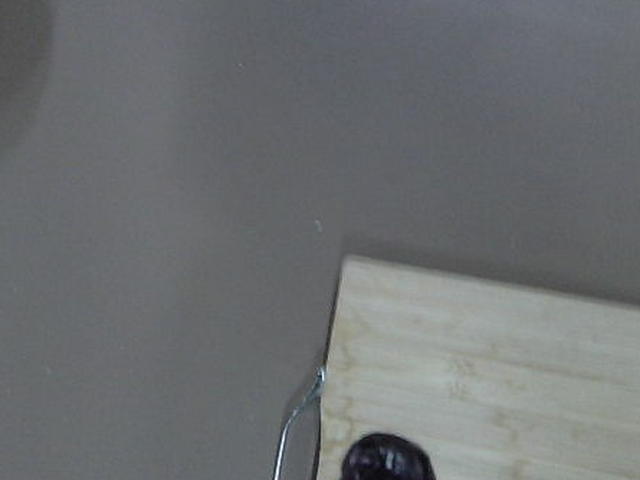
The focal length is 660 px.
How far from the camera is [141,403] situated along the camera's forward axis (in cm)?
39.6

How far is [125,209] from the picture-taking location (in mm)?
395

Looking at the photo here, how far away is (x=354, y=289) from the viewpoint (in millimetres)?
367

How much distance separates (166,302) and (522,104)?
23.5 cm

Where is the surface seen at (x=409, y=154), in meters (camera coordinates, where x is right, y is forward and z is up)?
(0.051, 0.378, 0.049)

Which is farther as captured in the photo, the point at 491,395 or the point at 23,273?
the point at 23,273

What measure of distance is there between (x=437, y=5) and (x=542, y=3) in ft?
0.193

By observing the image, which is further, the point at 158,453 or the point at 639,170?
the point at 158,453

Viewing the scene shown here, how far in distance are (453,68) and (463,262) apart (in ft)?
0.364

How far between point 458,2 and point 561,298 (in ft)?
0.577

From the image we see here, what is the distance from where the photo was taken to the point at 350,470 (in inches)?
6.36

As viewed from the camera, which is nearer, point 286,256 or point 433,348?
point 433,348

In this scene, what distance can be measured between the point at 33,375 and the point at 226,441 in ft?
0.399

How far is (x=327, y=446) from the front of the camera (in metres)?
0.370

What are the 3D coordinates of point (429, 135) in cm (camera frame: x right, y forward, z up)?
(6.2, 37.7, 6.0)

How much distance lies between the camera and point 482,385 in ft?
1.181

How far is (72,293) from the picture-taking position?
0.399 meters

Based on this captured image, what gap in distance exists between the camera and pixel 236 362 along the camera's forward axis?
390 millimetres

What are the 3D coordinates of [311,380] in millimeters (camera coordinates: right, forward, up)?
(-5, 386, -81)

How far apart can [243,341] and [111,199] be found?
0.115 m

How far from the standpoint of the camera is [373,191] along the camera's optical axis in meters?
0.381
